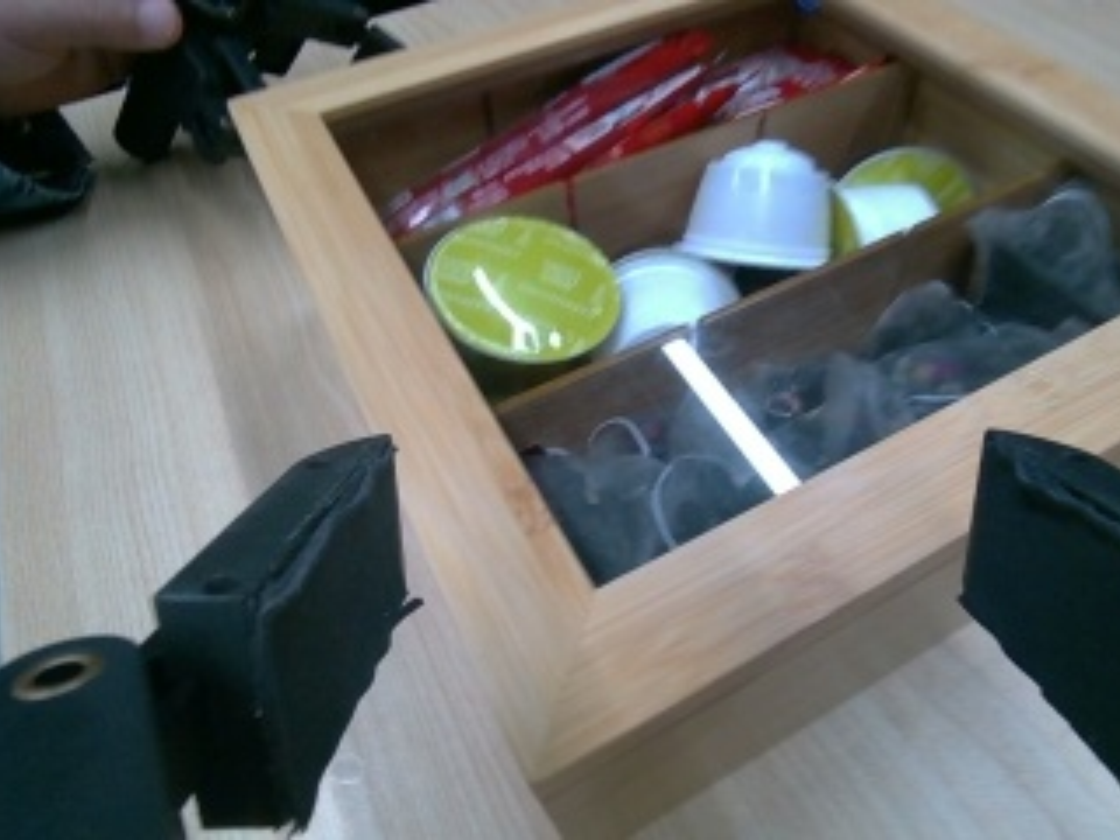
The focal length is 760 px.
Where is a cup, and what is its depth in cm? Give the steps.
Position in the image: (761, 204)
Edges: (694, 204), (827, 204)
Span in pixels = 827 - 694 = 133 px
Actual span ~ 4.0 cm
Distance = focal length * actual span / span in pixels = 760 * 4.0 / 133 = 22.9 cm
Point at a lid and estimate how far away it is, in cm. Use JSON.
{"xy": [519, 278], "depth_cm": 20.7}
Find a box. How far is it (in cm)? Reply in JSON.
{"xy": [659, 673], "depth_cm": 12.8}
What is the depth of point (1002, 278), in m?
0.204
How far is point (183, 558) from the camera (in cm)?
23.9
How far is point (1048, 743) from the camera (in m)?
0.194
